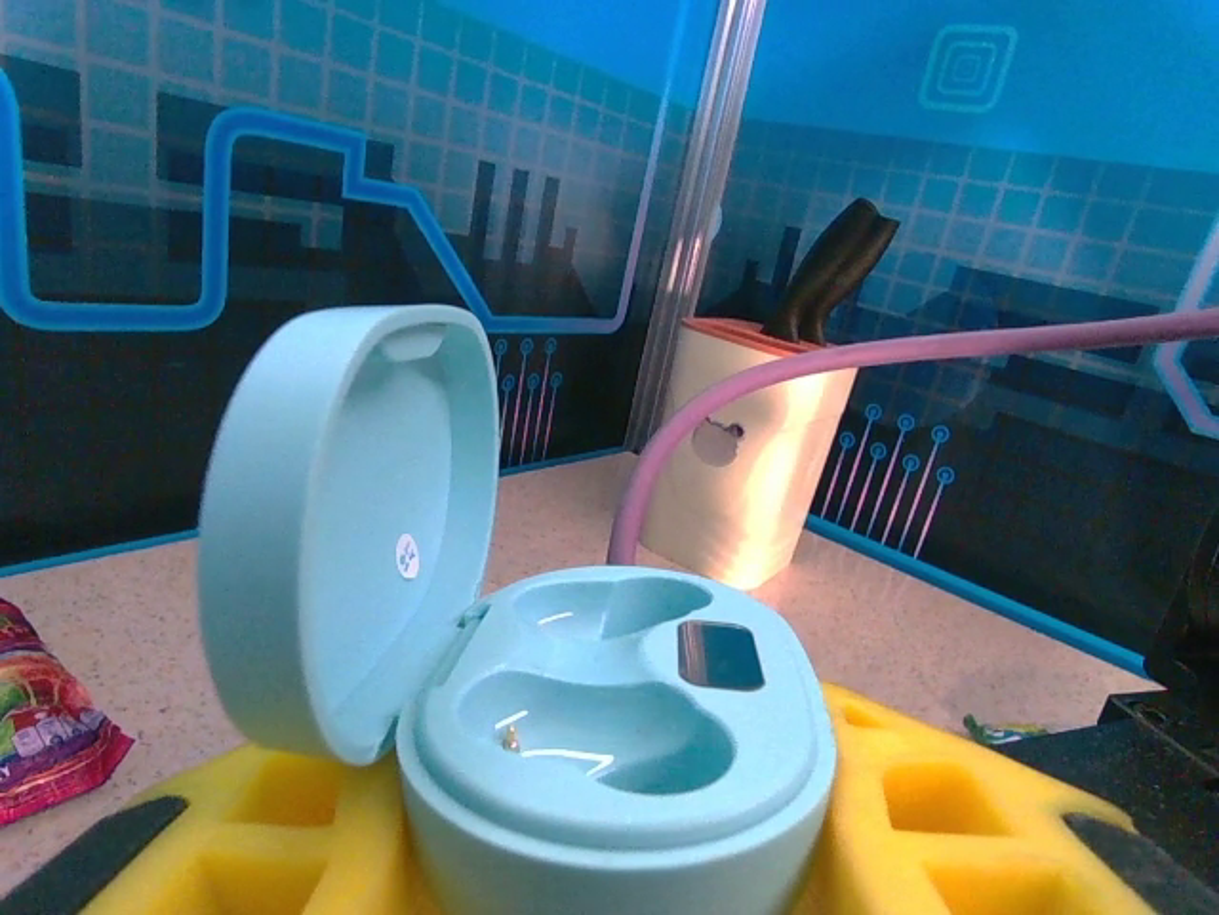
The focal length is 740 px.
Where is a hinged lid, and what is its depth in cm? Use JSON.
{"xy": [353, 471], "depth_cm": 7.2}
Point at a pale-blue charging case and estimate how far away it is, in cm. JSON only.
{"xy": [612, 734], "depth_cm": 7.0}
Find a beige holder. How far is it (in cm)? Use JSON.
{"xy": [738, 485], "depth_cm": 59.9}
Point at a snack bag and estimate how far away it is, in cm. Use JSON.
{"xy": [61, 748], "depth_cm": 30.5}
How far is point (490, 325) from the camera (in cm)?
73.0
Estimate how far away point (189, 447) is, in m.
0.55
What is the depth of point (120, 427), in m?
0.50
